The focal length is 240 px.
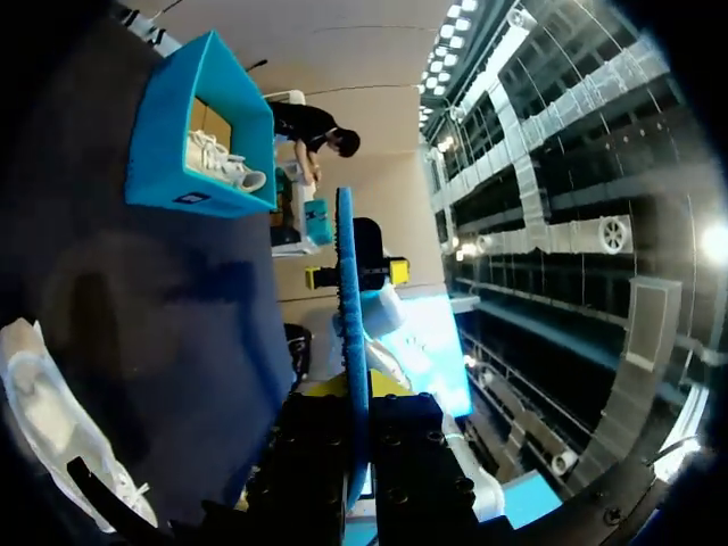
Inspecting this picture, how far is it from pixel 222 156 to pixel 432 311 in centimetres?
192.1

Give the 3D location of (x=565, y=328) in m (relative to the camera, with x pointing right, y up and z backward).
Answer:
(3.873, -0.932, -3.269)

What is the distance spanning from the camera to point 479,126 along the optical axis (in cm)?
436.8

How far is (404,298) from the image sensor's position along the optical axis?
2254mm

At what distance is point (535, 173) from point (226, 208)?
4.691 meters

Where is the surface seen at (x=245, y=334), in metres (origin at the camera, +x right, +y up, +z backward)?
(-0.320, -0.154, -0.595)

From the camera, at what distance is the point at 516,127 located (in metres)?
3.041

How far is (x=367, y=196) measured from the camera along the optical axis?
2.364m

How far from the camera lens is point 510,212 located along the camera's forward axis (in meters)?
4.342

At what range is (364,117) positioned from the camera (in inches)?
80.25

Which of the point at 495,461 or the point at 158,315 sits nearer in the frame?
the point at 158,315

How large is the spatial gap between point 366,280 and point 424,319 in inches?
67.88

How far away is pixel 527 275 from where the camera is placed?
439.0 cm

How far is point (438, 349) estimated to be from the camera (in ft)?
5.944

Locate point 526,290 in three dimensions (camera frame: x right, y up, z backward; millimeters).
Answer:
(3696, -262, -4502)

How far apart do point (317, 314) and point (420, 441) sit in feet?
7.458

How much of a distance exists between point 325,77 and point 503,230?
495.2 centimetres

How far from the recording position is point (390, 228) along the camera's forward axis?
2.333 m

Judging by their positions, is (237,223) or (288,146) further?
(288,146)

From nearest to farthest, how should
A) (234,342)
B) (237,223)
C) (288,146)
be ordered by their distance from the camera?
1. (234,342)
2. (237,223)
3. (288,146)

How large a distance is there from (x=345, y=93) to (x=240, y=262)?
2.080 metres

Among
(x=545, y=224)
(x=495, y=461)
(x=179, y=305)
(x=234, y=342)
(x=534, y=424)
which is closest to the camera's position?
(x=179, y=305)

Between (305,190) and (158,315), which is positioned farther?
(305,190)
